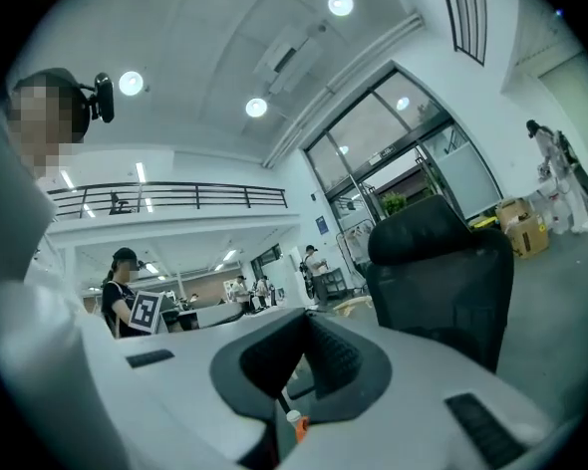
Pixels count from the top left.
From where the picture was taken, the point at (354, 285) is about 3.33 metres away.
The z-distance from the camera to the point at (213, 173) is 3.78 metres.
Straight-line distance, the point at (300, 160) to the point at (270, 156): 1.09 metres.
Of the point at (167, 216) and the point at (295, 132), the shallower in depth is the point at (167, 216).
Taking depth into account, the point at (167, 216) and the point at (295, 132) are 3.90 metres apart.
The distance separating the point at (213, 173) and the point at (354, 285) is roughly 4.71 metres.
